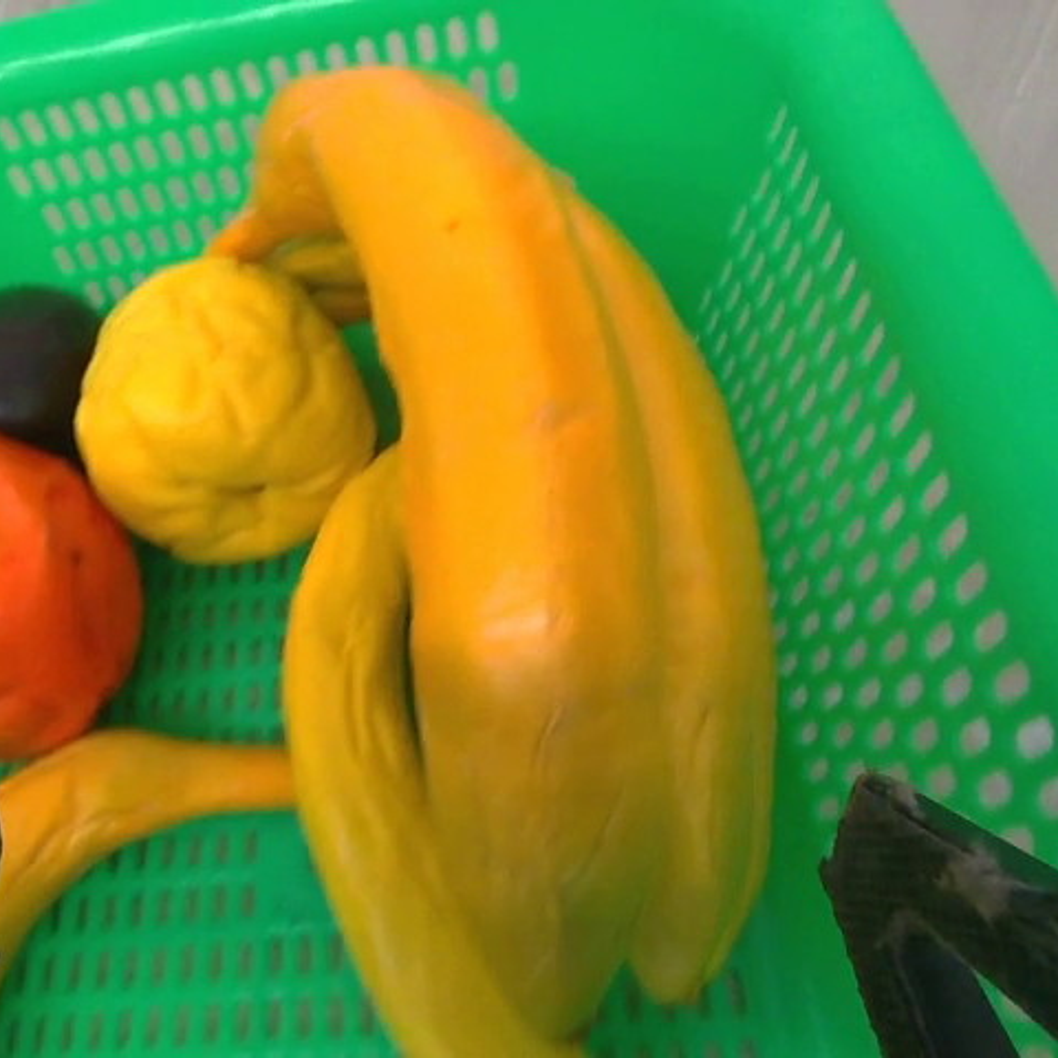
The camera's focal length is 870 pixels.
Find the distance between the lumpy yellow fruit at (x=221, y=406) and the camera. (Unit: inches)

7.3 in.

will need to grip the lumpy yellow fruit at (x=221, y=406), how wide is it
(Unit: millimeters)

65 mm.

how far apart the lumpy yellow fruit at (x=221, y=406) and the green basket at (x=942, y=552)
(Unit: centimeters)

13.5 cm.

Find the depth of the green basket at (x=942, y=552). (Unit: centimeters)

12.6 cm.

